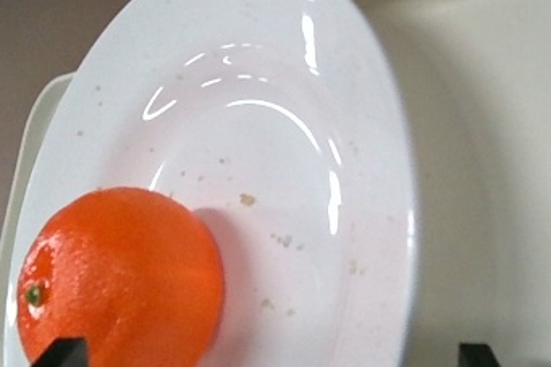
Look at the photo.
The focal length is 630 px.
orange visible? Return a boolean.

True

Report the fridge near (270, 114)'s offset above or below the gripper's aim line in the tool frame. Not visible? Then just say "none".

none

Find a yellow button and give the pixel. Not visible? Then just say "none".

none

